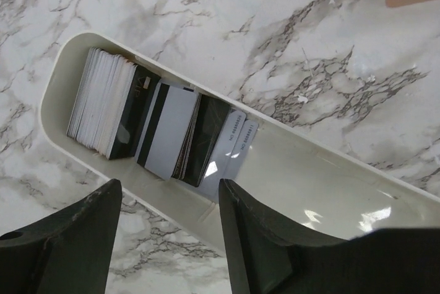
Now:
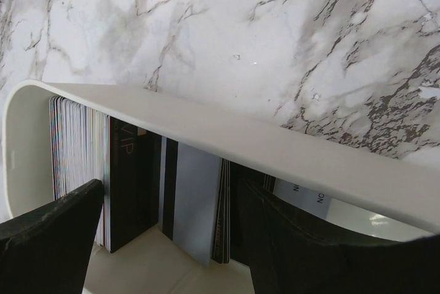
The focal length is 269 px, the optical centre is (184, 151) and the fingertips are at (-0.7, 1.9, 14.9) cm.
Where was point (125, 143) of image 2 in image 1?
[137, 89]
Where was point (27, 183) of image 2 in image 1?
[55, 99]
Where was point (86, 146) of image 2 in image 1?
[111, 84]
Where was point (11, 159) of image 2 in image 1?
[52, 81]
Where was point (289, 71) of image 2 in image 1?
[240, 72]
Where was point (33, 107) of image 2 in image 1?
[79, 50]
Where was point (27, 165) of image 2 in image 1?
[59, 87]
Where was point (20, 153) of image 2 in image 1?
[58, 78]
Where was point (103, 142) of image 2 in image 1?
[124, 81]
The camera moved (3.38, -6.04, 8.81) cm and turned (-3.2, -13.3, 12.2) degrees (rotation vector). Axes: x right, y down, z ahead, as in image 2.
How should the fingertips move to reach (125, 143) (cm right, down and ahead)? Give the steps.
Same point in image 1: (137, 89)
Lens distortion: small
Without the rotation = (137, 89) rotated by (3.2, 13.3, -12.2) degrees = (186, 79)
Parallax in y = 79 - 143 = -64 px
Pixels from centre = 79 - 151 = -72 px
Depth = (focal length × move down - pixels from centre × move ahead) / parallax = (269 × (-6.04) - (-72) × 8.81) / (-64) = (-1624.76 - (-634.32)) / (-64) = -990.44 / (-64) = 15.5 cm
Right of the camera = (x - centre x) × depth / focal length = (125 - 184) × 15.5 / 269 = -3.4 cm
Down from the camera = (y - centre y) × depth / focal length = (143 - 151) × 15.5 / 269 = -0.5 cm
From the fingertips = (right, down, depth) - fingertips = (-3.4, -0.5, 15.5) - (-0.7, 1.9, 14.9) = (-2.7, -2.4, 0.6) cm
Would closing now pinch that exact spot? no
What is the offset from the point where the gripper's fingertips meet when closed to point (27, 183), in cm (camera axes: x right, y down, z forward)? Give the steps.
Same point in image 1: (55, 99)
Lens distortion: small
Without the rotation = (55, 99) rotated by (3.2, 13.3, -12.2) degrees = (115, 108)
Parallax in x = 115 - 27 = 88 px
Pixels from centre = 115 - 184 = -69 px
Depth = (focal length × move right - pixels from centre × move ahead) / parallax = (269 × 3.38 - (-69) × 8.81) / 88 = (909.22 - (-607.89)) / 88 = 1517.11 / 88 = 17.2 cm
Right of the camera = (x - centre x) × depth / focal length = (27 - 184) × 17.2 / 269 = -10.0 cm
Down from the camera = (y - centre y) × depth / focal length = (183 - 151) × 17.2 / 269 = 2.0 cm
From the fingertips = (right, down, depth) - fingertips = (-10.0, 2.0, 17.2) - (-0.7, 1.9, 14.9) = (-9.3, 0.1, 2.3) cm
Would closing now pinch that exact spot? no
